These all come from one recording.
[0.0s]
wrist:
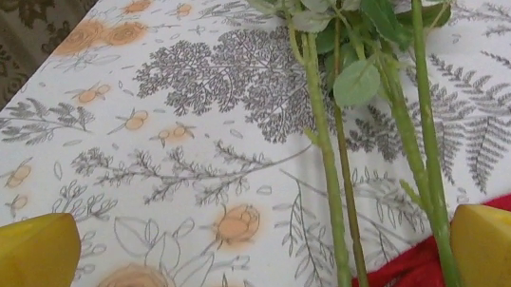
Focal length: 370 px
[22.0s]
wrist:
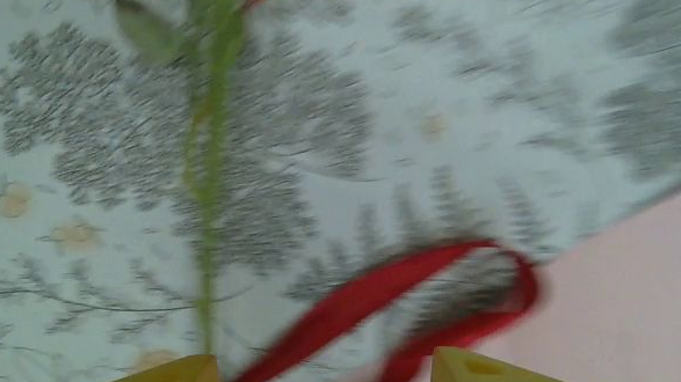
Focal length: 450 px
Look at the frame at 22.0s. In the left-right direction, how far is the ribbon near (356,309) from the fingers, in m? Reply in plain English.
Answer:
0.017 m right.
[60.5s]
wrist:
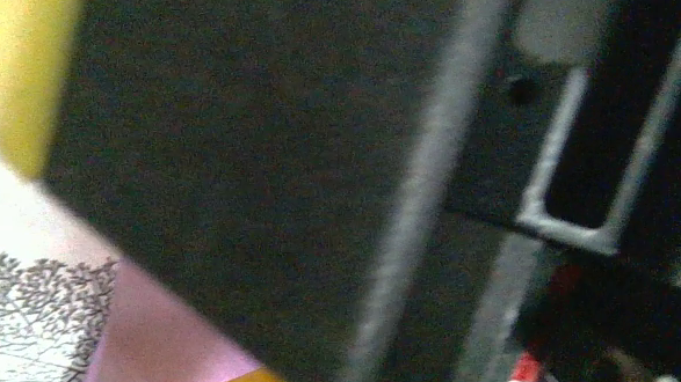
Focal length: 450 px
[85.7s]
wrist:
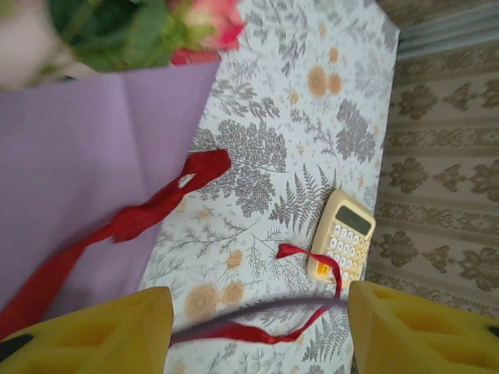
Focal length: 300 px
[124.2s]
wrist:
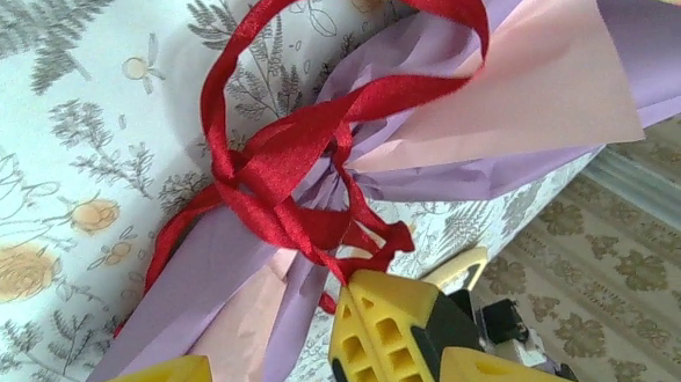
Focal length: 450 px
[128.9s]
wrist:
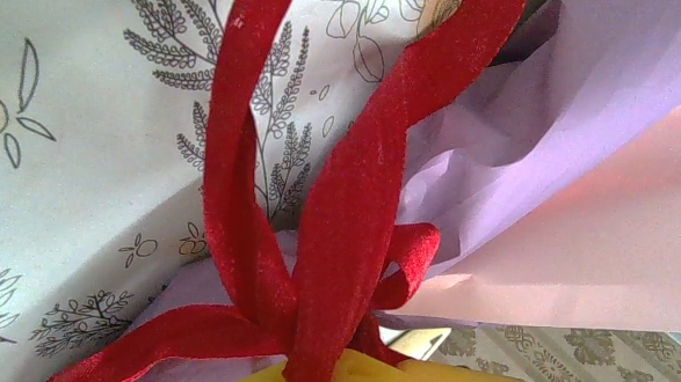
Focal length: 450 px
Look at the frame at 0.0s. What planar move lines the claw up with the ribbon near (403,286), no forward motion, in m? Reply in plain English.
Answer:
Shift it 0.053 m right and 0.051 m down.
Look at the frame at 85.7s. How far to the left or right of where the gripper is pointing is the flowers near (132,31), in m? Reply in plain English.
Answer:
My estimate is 0.088 m left.
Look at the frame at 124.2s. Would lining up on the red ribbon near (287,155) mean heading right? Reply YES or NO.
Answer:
NO
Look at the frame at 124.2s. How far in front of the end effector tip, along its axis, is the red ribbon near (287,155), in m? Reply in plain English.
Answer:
Roughly 0.084 m.
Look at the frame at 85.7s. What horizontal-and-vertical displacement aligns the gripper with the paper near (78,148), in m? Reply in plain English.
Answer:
Approximately 0.110 m left and 0.012 m up.
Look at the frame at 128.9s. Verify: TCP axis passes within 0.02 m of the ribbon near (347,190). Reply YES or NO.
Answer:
NO
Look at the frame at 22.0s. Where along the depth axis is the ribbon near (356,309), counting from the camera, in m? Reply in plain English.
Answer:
About 0.199 m.
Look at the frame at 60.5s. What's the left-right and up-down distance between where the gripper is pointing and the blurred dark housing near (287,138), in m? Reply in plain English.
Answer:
0.004 m left and 0.061 m up, then it's aligned.
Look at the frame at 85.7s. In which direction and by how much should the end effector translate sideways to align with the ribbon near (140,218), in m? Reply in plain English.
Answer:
Approximately 0.084 m left.
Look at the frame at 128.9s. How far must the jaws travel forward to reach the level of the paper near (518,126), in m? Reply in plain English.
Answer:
The paper near (518,126) is 0.037 m ahead.
